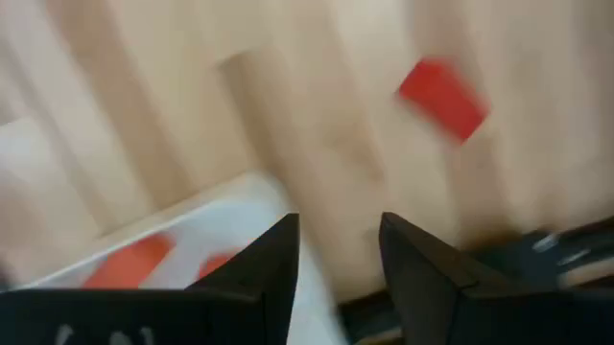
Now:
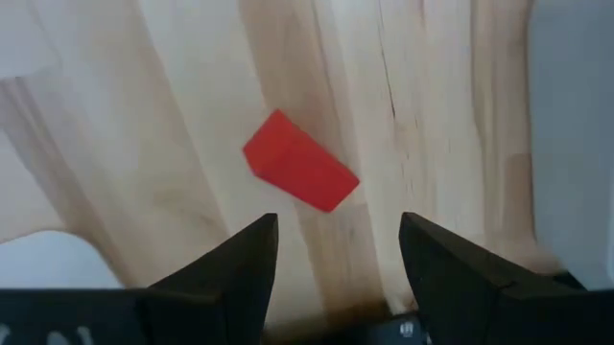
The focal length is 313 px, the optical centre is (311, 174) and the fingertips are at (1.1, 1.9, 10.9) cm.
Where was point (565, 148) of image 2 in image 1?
out of view
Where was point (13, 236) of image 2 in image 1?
[223, 179]
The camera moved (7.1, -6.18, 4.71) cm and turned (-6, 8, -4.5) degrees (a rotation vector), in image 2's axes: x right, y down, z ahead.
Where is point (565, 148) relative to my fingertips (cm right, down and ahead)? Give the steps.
In image 1: out of view, so can't triangulate
Depth ≈ 16.2 cm
Right of the camera ≈ 13.3 cm
Down from the camera ≈ -1.4 cm
From the fingertips = (right, down, depth) − fingertips = (13.3, -1.4, 16.2) − (1.1, 1.9, 10.9) = (12.2, -3.3, 5.3) cm
Is that point where the fingertips would close? no
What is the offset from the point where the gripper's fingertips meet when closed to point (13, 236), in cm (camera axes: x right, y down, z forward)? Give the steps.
In image 1: (223, 179)
Lens distortion: small
Corrected for the turn = (223, 179) rotated by (6, -8, 4.5) degrees = (174, 136)
Parallax in x = 174 − 13 = 161 px
Pixels from centre = 174 − 311 = -137 px
Depth = (focal length × move right − pixels from centre × move ahead) / parallax = (313 × 7.1 − (-137) × 4.71) / 161 = (2222.3 − (-645.27)) / 161 = 2867.57 / 161 = 17.8 cm
Right of the camera ≈ -17.1 cm
Down from the camera ≈ 3.6 cm
From the fingertips = (right, down, depth) − fingertips = (-17.1, 3.6, 17.8) − (1.1, 1.9, 10.9) = (-18.2, 1.7, 6.9) cm
Is that point where the fingertips would close? no
